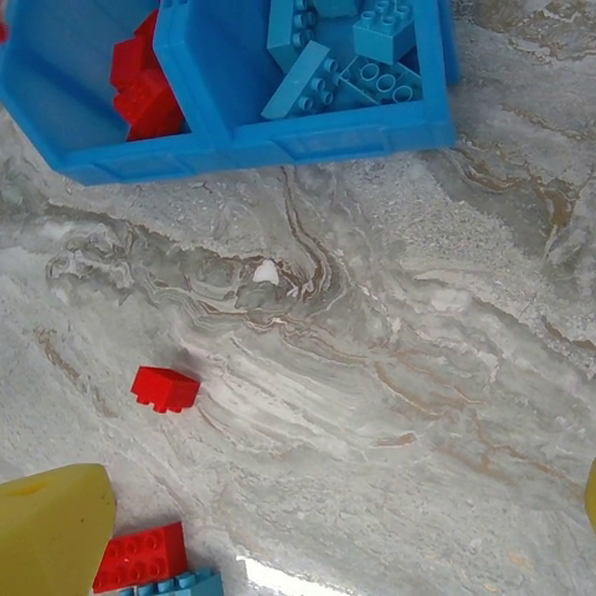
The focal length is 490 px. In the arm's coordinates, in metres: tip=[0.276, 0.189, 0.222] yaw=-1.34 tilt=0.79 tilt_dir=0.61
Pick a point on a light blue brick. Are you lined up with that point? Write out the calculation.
Light blue brick: pixel (308, 87)
Spot straight below the gripper: (475, 448)
Error right in the image ≈ -0.084 m
Error up in the image ≈ 0.242 m
Image right, in the arm's axes = (cos(yaw), sin(yaw)) = (cos(-1.34), sin(-1.34)) = (0.229, -0.973)
Image up, in the arm's axes = (-sin(yaw), cos(yaw)) = (0.973, 0.229)
Move = error right × image right + error up × image up = -0.084 × (0.229, -0.973) + 0.242 × (0.973, 0.229) = (0.216, 0.137) m
New position = tip + move = (0.276, 0.189) + (0.216, 0.137) = (0.492, 0.326) m
Length of the move = √(0.216² + 0.137²) = 0.256 m
Lined up (within 0.02 m)? 0.256 ≥ 0.02, so no
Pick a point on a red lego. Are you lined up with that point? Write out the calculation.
Red lego: pixel (162, 388)
Spot straight below the gripper: (475, 448)
Error right in the image ≈ -0.199 m
Error up in the image ≈ 0.043 m
Image right, in the arm's axes = (cos(yaw), sin(yaw)) = (cos(-1.34), sin(-1.34)) = (0.229, -0.973)
Image up, in the arm's axes = (-sin(yaw), cos(yaw)) = (0.973, 0.229)
Move = error right × image right + error up × image up = -0.199 × (0.229, -0.973) + 0.043 × (0.973, 0.229) = (-0.004, 0.203) m
New position = tip + move = (0.276, 0.189) + (-0.004, 0.203) = (0.272, 0.392) m
Length of the move = √((-0.004)² + 0.203²) = 0.203 m
Lined up (within 0.02 m)? 0.203 ≥ 0.02, so no
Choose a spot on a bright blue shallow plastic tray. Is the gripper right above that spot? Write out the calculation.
Bright blue shallow plastic tray: pixel (49, 77)
Spot straight below the gripper: (475, 448)
Error right in the image ≈ -0.276 m
Error up in the image ≈ 0.273 m
Image right, in the arm's axes = (cos(yaw), sin(yaw)) = (cos(-1.34), sin(-1.34)) = (0.229, -0.973)
Image up, in the arm's axes = (-sin(yaw), cos(yaw)) = (0.973, 0.229)
Move = error right × image right + error up × image up = -0.276 × (0.229, -0.973) + 0.273 × (0.973, 0.229) = (0.202, 0.331) m
New position = tip + move = (0.276, 0.189) + (0.202, 0.331) = (0.478, 0.520) m
Length of the move = √(0.202² + 0.331²) = 0.388 m
Lined up (within 0.02 m)? 0.388 ≥ 0.02, so no
